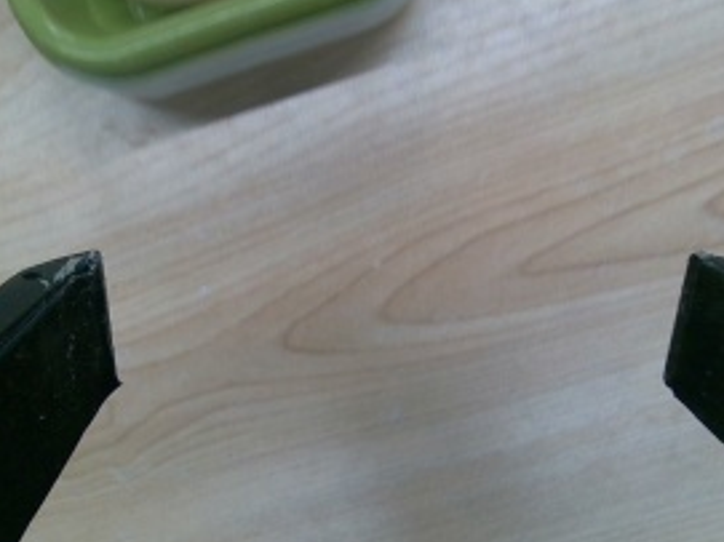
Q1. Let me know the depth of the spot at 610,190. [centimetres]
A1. The distance from the camera to the spot at 610,190 is 15.6 cm.

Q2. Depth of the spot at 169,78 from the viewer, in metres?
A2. The distance between the lens and the spot at 169,78 is 0.125 m.

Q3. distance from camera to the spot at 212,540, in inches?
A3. In this image, the depth of the spot at 212,540 is roughly 6.5 in.

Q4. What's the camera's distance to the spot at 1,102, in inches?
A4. The spot at 1,102 appears at a camera distance of 5.9 in.

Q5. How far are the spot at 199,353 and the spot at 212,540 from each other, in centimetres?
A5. Going straight from the spot at 199,353 to the spot at 212,540 covers 5.5 cm.

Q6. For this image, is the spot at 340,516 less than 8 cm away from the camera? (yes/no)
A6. No

